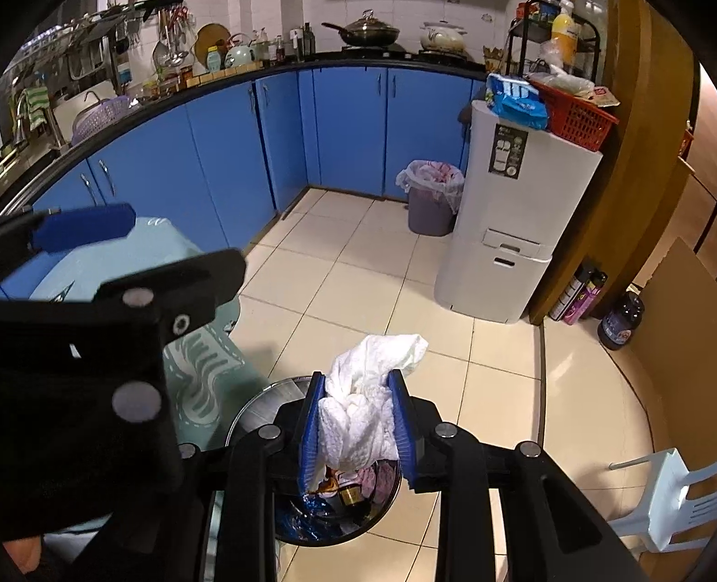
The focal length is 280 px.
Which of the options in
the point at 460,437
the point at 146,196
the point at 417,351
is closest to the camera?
the point at 460,437

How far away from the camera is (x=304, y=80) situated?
1094mm

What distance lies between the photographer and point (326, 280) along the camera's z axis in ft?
3.622

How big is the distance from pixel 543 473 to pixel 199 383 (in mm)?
342

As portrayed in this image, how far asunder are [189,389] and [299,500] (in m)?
0.322

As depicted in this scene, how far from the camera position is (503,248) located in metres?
0.750

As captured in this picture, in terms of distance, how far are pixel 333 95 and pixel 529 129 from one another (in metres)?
1.011

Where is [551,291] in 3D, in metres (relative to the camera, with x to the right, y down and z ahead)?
(0.672, -0.008, 0.814)

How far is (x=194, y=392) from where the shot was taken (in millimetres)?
274

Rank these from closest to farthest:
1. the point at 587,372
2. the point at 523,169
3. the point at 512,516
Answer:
the point at 512,516, the point at 523,169, the point at 587,372

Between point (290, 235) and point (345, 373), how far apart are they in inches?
49.84

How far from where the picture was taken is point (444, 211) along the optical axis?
1.183 m

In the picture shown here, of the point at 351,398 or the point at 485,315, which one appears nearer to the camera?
the point at 351,398

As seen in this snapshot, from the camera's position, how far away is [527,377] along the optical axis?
2.642 feet

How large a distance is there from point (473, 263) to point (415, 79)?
33.61 inches

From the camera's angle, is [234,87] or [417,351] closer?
[417,351]

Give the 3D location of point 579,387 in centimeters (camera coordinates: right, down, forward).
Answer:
(78.1, 32.3, 71.9)

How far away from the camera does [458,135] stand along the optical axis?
3.592 ft

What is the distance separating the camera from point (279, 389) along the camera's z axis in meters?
0.345

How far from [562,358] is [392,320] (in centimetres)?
65.6

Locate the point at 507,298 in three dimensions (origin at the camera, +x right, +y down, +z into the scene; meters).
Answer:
(0.512, 0.021, 0.875)

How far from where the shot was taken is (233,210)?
1042mm

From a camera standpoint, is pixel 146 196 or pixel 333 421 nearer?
pixel 333 421
